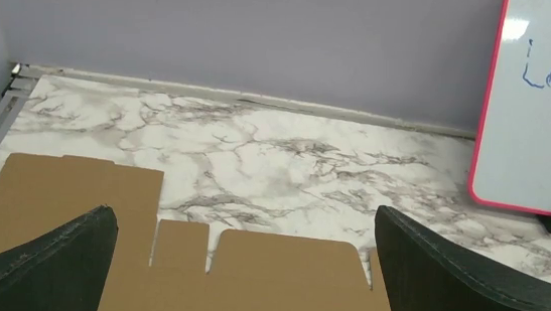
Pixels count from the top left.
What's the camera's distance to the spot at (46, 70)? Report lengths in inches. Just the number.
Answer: 25.0
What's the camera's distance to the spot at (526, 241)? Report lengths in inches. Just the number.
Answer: 23.4
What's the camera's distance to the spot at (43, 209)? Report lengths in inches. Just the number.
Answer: 18.0
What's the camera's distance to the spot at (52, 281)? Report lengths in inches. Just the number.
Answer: 4.0
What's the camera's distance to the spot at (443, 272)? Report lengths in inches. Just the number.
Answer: 3.7
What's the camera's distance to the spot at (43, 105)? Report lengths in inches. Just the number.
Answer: 22.4
